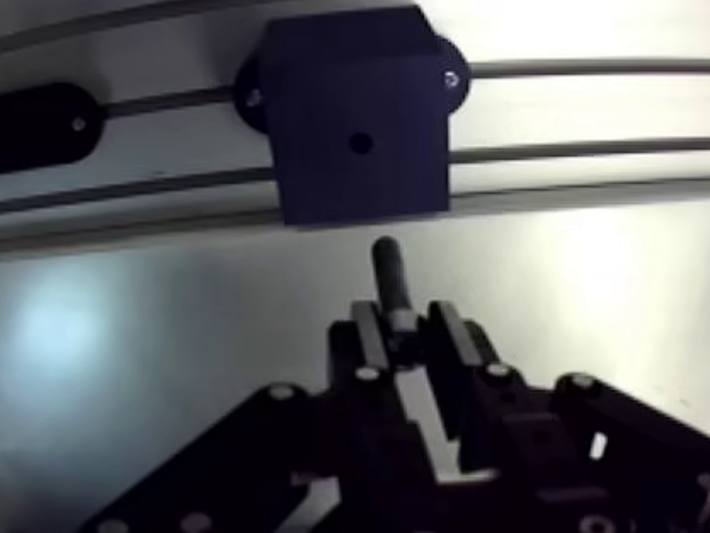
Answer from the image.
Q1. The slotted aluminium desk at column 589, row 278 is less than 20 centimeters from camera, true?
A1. no

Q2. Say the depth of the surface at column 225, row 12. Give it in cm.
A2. 29.6 centimeters

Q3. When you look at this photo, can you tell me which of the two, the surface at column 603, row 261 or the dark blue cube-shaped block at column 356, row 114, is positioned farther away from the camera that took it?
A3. the surface at column 603, row 261

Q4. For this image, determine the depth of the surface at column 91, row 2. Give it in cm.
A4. 28.4 centimeters

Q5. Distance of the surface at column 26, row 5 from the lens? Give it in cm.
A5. 28.1 centimeters

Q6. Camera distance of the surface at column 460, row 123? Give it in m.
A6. 0.339 meters

